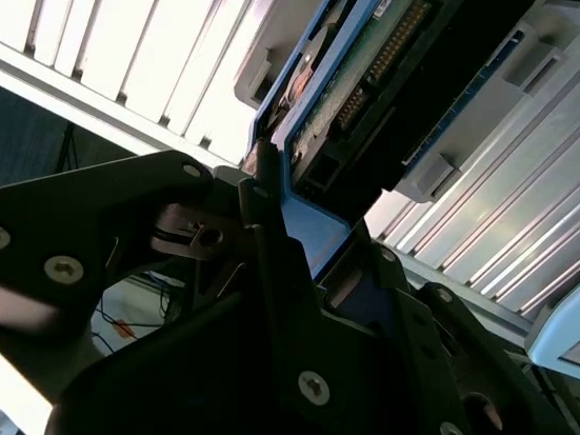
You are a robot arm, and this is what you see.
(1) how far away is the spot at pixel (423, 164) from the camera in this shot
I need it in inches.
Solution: 14.8 inches
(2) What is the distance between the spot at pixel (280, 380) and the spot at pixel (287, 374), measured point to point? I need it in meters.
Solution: 0.002 meters
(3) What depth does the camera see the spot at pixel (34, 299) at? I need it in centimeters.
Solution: 6.1 centimeters
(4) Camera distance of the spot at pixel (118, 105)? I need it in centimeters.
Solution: 35.3 centimeters
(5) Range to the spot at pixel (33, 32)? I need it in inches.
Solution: 12.7 inches
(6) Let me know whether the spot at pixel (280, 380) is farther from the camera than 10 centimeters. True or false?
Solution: False
